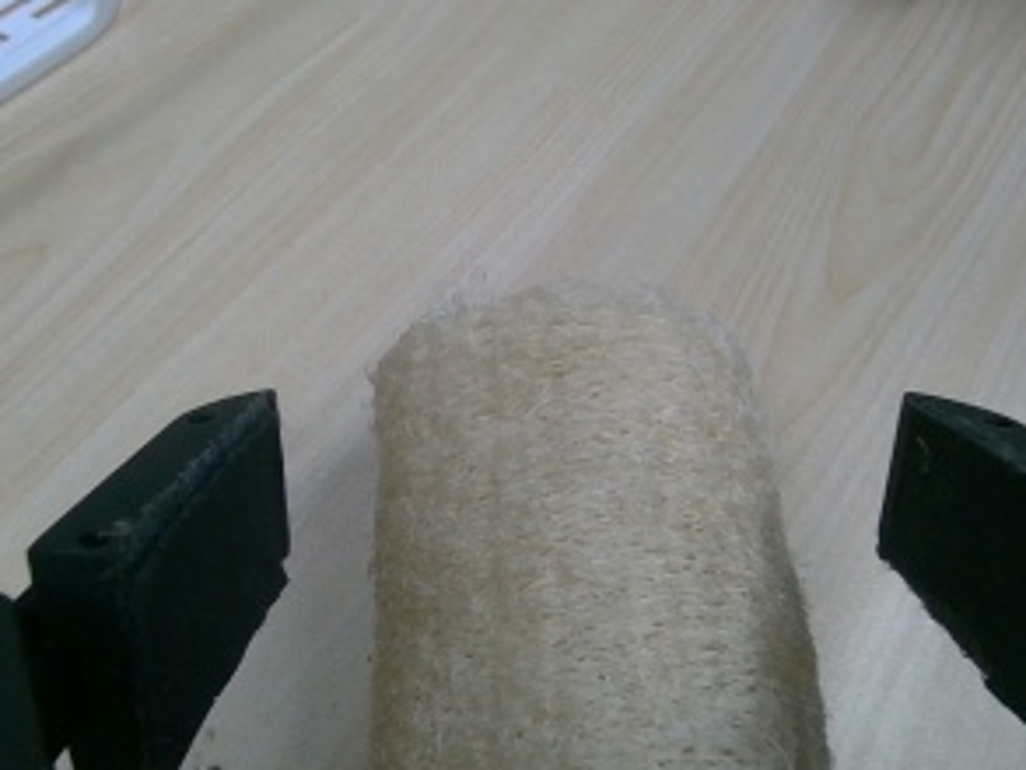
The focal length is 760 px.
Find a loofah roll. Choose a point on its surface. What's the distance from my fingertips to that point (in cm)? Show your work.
Where the fingertips would meet: at (583, 435), depth ~ 11.4 cm
Loofah roll: at (597, 663), depth ~ 8.5 cm
Ahead = object depth - fingertip depth = 8.5 - 11.4 = -2.9 cm
Right of the fingertips ~ -0.1 cm
Down from the fingertips ~ 2.4 cm
Distance = sqrt(ahead**2 + right**2 + down**2) = sqrt((-2.9)**2 + (-0.1)**2 + 2.4**2) = 3.8 cm
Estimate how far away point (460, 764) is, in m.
0.084
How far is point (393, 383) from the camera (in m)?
0.113
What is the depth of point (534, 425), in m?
0.101
